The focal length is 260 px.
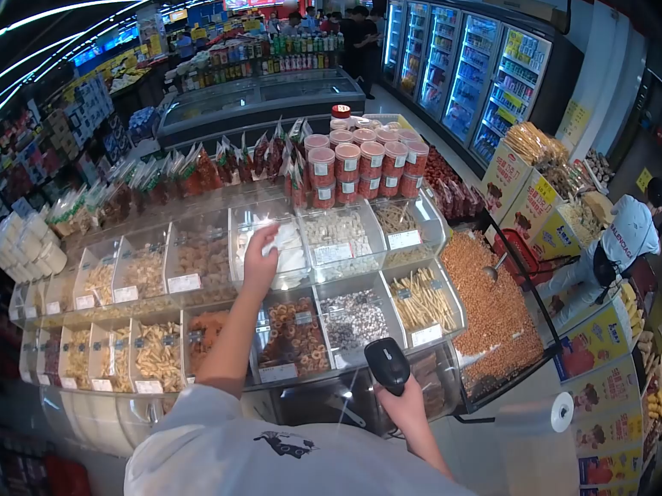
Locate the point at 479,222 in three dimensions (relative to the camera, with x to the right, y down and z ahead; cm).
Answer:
(79.9, -14.1, 125.3)

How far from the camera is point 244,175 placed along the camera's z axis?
2.424 feet

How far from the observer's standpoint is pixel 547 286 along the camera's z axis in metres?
1.38

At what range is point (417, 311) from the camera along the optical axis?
2.439 ft

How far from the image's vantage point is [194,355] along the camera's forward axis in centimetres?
62.4

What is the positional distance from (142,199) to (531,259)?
2.43 metres

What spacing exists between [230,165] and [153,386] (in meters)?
0.71

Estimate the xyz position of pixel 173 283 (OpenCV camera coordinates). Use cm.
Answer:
(-40.5, 9.1, 58.9)

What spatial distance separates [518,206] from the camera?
196.6 cm

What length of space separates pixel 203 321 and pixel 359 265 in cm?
47.9

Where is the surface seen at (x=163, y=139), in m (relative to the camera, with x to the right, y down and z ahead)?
(-1.690, -1.117, 2.127)

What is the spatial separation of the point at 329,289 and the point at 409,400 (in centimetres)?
47.8

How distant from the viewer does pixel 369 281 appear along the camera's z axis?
0.82 meters

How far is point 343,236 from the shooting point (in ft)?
2.66

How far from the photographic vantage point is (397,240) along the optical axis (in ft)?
2.24

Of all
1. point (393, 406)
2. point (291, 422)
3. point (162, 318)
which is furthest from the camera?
point (291, 422)

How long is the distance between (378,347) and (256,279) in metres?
0.26

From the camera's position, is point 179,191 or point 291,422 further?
point 291,422

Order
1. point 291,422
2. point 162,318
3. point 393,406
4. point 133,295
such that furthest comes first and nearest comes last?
1. point 291,422
2. point 162,318
3. point 133,295
4. point 393,406

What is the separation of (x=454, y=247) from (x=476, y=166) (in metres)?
2.05

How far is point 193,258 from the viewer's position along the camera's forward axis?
28.43 inches

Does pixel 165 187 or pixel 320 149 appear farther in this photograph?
pixel 165 187

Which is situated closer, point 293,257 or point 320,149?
point 320,149
